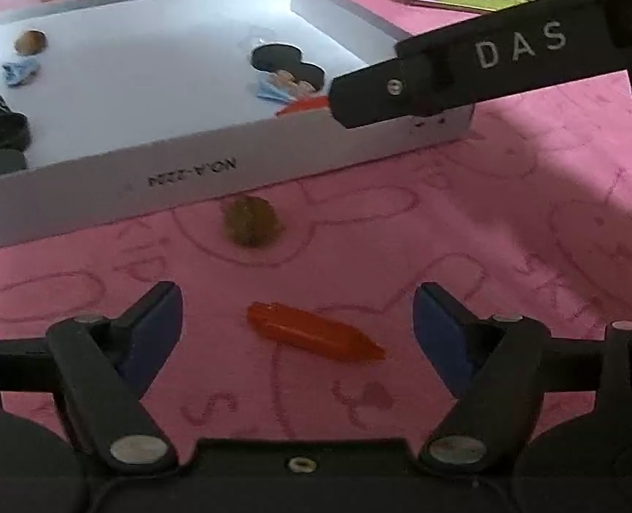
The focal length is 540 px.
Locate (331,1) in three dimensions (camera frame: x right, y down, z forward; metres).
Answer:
(0.012, -0.183, 0.362)

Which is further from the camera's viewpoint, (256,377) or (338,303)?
(338,303)

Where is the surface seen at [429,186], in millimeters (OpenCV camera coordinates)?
(53, -32, 249)

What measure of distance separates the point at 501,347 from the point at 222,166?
0.512ft

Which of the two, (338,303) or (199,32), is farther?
(199,32)

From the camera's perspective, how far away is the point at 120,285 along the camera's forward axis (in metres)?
0.190

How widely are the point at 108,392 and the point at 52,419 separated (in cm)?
9.1

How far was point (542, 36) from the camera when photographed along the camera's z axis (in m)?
0.107

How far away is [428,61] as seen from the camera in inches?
5.07

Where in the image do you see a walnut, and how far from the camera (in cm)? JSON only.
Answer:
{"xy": [252, 220], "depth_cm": 20.5}

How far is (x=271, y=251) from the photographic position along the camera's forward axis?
0.211 metres

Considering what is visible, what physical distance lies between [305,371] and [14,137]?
0.601 ft

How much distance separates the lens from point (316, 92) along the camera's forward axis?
0.307m

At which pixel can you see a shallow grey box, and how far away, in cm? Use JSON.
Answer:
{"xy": [100, 175], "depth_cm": 19.4}

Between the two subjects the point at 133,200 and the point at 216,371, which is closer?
the point at 216,371

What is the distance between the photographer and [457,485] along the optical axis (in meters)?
0.059

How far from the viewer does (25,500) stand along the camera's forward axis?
0.167ft

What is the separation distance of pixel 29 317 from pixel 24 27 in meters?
0.262

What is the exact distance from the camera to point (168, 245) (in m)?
0.207
